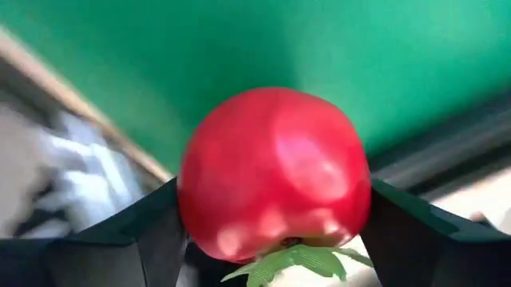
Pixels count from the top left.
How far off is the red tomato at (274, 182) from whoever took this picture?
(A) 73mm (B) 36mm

A

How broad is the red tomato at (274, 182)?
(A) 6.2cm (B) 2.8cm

A

